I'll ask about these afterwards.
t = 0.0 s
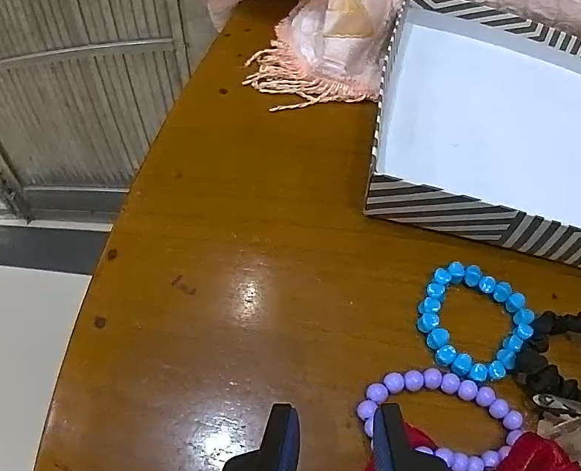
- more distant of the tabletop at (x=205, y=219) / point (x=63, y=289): point (x=63, y=289)
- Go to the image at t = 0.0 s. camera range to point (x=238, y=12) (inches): 15.9
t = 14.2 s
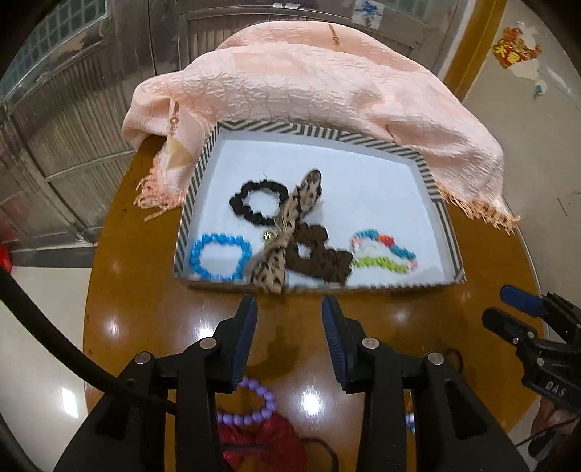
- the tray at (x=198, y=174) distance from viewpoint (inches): 9.2
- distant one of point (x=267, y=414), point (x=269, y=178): point (x=269, y=178)
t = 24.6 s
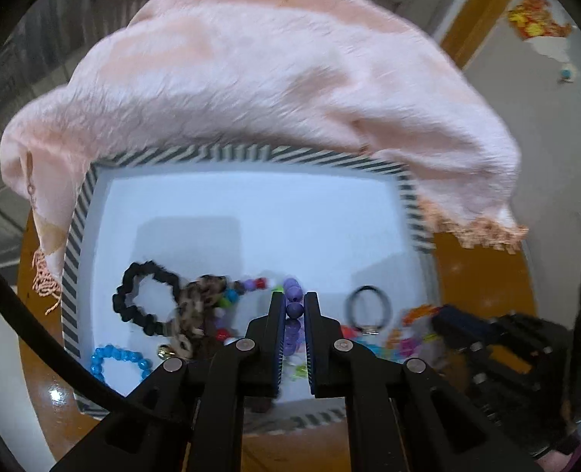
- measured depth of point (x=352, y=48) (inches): 8.4
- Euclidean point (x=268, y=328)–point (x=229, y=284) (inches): 4.2
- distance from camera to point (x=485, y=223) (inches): 11.1
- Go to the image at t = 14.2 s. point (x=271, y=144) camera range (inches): 12.1
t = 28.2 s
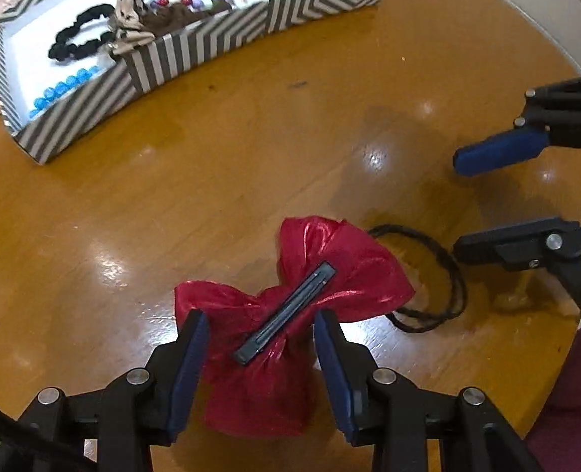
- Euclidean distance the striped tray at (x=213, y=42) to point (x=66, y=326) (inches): 7.4
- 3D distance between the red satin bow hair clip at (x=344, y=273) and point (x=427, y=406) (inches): 2.6
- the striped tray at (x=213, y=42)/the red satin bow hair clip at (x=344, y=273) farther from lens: striped tray
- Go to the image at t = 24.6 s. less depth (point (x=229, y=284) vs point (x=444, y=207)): point (x=229, y=284)
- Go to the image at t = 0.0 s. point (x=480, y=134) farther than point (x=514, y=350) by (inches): 3.7
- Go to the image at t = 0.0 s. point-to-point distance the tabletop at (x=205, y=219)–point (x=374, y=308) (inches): 4.2
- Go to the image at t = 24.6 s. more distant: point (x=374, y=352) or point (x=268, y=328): point (x=374, y=352)
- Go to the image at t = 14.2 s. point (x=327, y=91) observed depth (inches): 9.8
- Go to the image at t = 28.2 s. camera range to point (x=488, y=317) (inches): 5.9
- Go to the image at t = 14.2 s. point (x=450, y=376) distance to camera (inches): 2.1
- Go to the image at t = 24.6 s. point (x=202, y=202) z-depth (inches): 8.0
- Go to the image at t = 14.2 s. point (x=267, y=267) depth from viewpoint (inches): 7.1
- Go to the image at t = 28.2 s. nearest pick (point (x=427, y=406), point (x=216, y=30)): point (x=427, y=406)
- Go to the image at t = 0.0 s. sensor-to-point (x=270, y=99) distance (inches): 12.5
